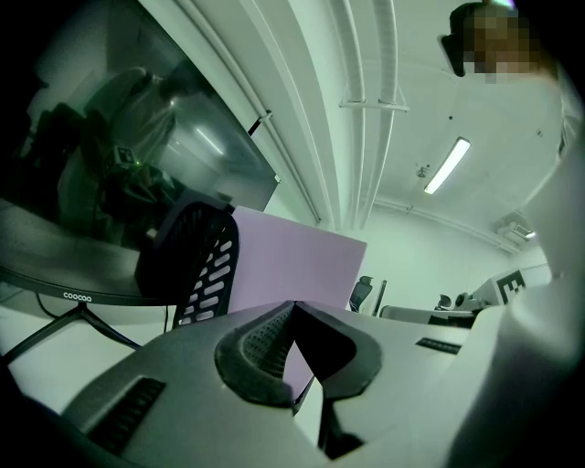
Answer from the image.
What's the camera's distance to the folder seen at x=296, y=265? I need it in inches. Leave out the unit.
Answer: 6.8
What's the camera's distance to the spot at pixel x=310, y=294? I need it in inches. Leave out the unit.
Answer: 6.1
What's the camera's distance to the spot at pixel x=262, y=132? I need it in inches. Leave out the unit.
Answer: 29.7
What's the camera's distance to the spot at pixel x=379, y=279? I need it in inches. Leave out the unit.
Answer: 96.2
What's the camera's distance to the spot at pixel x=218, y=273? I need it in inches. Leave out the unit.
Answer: 7.0
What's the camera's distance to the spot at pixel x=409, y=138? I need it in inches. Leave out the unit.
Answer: 58.6
